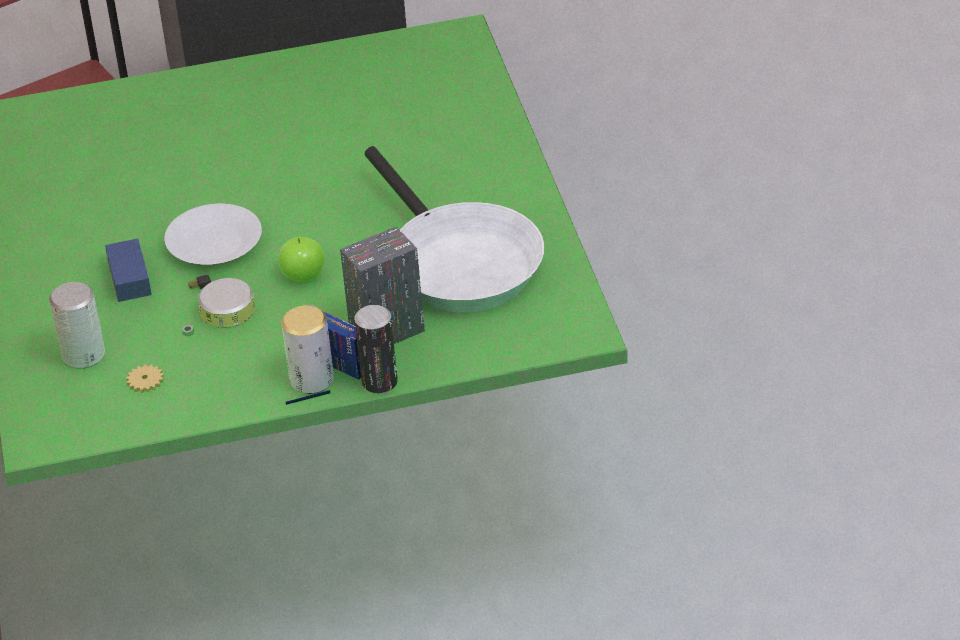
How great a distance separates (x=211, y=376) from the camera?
3771mm

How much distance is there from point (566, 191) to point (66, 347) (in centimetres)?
154.3

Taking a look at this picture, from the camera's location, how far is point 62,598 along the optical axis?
4.285 m

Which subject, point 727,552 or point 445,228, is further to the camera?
point 727,552

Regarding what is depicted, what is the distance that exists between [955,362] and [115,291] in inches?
62.81

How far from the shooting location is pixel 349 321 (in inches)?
150.10

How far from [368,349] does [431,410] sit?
942 millimetres

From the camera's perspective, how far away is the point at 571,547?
431.0cm

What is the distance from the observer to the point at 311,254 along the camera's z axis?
3888 mm

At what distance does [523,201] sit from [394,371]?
1.564 ft

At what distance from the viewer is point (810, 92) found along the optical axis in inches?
207.65

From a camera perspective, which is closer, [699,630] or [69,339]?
[69,339]

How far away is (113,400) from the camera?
12.279 ft

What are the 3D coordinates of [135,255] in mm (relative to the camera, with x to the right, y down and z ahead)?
(-539, -101, 3944)

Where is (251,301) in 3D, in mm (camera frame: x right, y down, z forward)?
(-349, -28, 3855)

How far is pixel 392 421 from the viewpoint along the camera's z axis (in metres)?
4.576

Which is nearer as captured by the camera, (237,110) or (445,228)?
(445,228)
